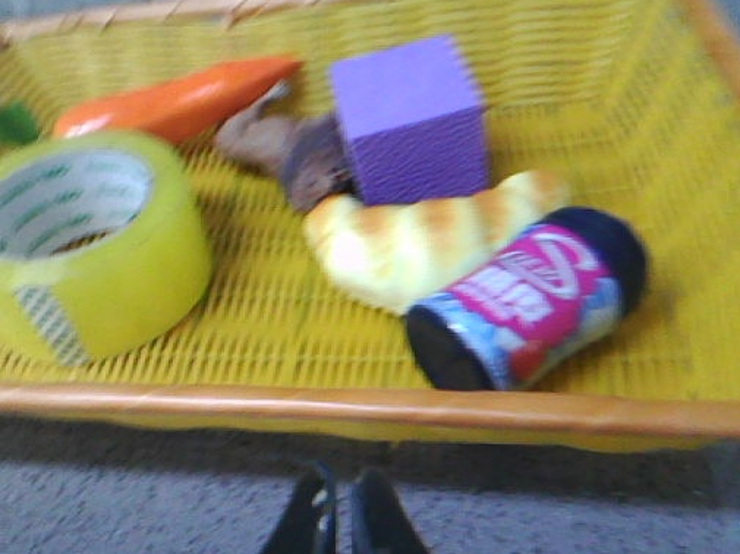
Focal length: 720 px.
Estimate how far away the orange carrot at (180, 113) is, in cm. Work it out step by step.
Physical span ≈ 3.2 cm
Edge pixels: (171, 80), (188, 139)
Apparent span = sqrt((188 - 171)^2 + (139 - 80)^2) = 61 px
Depth = focal length * physical span / apparent span = 720 * 3.2 / 61 = 37.8 cm
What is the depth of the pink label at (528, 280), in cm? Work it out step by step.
Physical span ≈ 3.8 cm
Edge pixels: (502, 249), (572, 332)
Apparent span = sqrt((572 - 502)^2 + (332 - 249)^2) = 109 px
Depth = focal length * physical span / apparent span = 720 * 3.8 / 109 = 25.1 cm
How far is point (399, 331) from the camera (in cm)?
30.2
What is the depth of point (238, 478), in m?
0.277
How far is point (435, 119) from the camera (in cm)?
30.5
